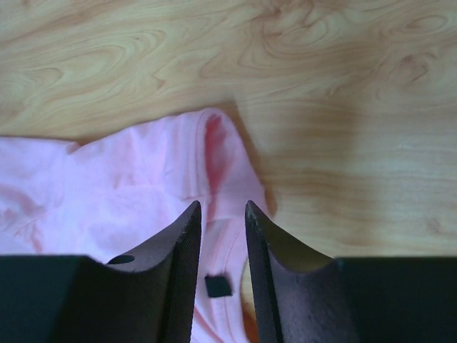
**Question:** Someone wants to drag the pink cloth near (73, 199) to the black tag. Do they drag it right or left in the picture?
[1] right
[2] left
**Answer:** 1

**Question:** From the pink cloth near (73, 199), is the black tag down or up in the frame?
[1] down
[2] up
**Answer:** 1

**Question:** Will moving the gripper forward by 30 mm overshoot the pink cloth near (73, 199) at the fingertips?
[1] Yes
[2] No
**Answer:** 2

